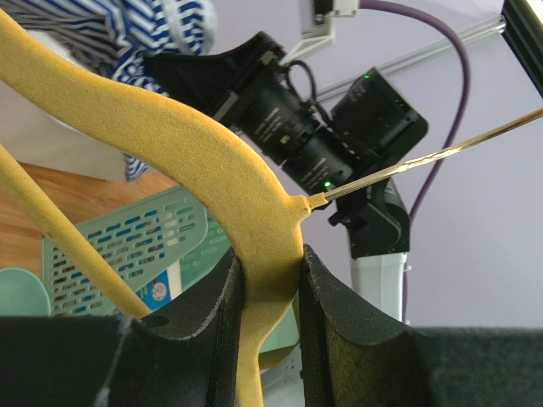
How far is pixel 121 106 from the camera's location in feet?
0.356

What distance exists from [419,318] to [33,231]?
79.9cm

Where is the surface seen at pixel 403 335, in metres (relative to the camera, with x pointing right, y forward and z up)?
(0.014, 0.039, -0.014)

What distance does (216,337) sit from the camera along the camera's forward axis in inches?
2.71

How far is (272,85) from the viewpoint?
31.0cm

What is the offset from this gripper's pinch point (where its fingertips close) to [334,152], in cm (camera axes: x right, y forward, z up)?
(5.4, 16.8, 6.4)

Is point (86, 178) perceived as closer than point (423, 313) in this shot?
Yes

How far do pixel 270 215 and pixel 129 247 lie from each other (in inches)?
16.23

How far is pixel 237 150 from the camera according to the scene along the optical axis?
112mm

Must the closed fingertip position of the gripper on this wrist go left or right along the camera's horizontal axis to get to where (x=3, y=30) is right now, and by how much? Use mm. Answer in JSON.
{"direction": "left", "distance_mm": 77}

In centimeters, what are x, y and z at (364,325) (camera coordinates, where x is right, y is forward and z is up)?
(1.9, 7.4, -2.5)

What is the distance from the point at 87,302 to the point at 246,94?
0.356 meters

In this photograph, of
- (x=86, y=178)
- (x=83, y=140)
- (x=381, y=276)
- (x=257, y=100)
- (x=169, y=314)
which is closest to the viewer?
(x=169, y=314)

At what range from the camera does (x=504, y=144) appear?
35.35 inches

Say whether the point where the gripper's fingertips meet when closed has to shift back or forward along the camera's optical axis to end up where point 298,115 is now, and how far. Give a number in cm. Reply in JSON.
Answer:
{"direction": "forward", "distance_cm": 16.5}

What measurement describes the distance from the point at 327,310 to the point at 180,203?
41.5 cm

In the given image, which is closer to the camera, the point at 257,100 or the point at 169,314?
the point at 169,314

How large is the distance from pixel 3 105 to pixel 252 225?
0.460 meters

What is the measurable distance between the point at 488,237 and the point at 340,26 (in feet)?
2.051

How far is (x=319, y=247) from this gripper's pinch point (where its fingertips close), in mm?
860

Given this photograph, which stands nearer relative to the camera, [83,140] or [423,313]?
[83,140]

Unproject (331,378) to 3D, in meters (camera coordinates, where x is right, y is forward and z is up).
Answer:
(0.011, 0.067, -0.032)

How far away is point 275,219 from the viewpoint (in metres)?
0.118

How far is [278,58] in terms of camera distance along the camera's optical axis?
29.7cm

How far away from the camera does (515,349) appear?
32 mm

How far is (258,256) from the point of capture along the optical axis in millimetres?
122

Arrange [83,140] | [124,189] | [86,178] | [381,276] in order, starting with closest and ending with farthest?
[381,276]
[83,140]
[86,178]
[124,189]
